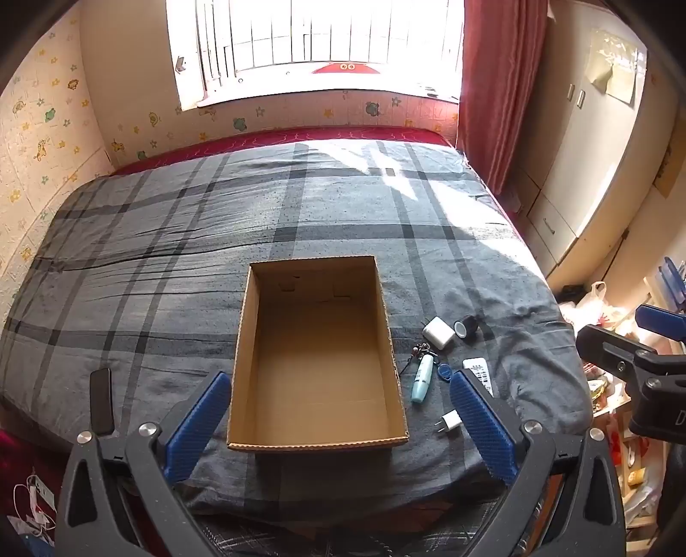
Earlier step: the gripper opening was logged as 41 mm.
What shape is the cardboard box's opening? Rectangular
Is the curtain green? No, the curtain is red.
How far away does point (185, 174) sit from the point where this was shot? about 84.3 cm
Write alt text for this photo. An open cardboard box and several small items lie on a grey plaid bedspread near a bright window.
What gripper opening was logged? The logged gripper opening was 41 mm.
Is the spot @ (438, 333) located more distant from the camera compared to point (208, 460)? yep
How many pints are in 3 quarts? 6 pints
